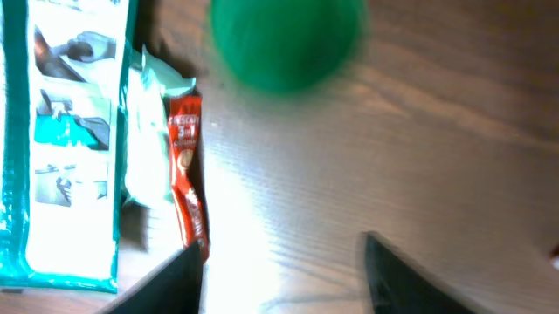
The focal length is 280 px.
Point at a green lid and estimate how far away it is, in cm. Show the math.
Pixel: (286, 40)
Edges: (216, 46), (355, 46)
Span in pixels = 355 - 216 = 139 px
Actual span ~ 11.2 cm
Distance from the camera = focal length * actual span / span in pixels = 280 * 11.2 / 139 = 22.6 cm
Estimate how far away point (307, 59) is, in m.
0.23
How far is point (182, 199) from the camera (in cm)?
23.8
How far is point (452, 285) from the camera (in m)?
0.28
